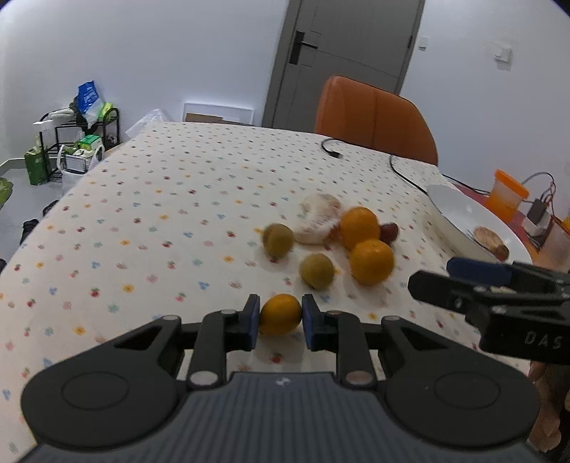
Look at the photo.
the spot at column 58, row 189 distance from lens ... 1.3 m
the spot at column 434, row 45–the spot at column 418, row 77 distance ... 0.3 m
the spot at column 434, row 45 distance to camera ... 1.1 m
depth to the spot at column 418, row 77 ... 1.3 m
